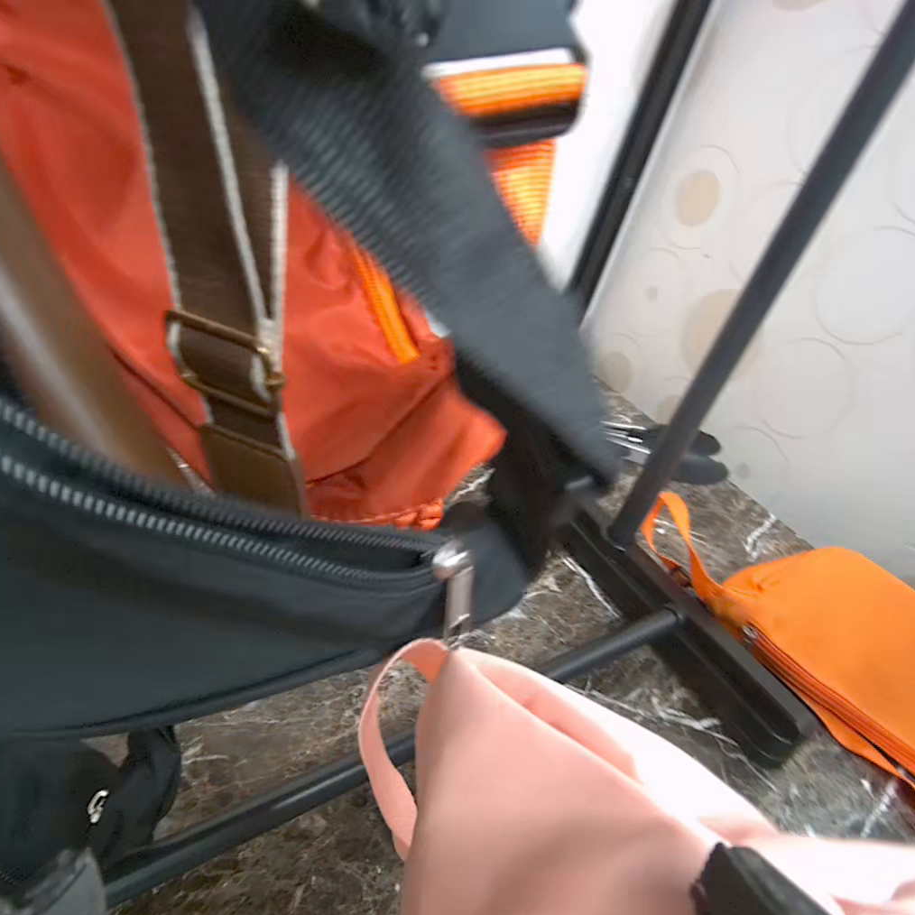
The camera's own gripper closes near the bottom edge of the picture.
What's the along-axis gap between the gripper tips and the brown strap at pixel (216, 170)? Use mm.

104 mm

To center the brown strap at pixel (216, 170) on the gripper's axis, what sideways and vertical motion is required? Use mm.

45 mm to the left and 96 mm up

